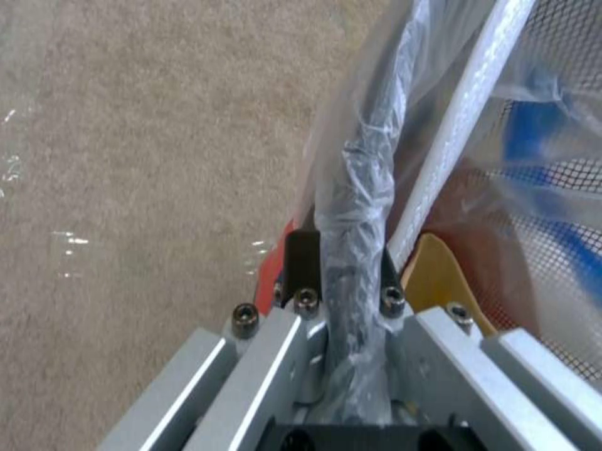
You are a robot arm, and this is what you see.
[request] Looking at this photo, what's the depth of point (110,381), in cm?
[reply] About 33.5 cm.
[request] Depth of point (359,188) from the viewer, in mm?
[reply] It's about 105 mm away.
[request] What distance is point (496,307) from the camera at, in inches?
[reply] About 8.7 in.
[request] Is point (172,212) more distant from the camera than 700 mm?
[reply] no
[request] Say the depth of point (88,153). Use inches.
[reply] 15.8 in from the camera.
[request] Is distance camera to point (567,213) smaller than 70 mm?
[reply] no
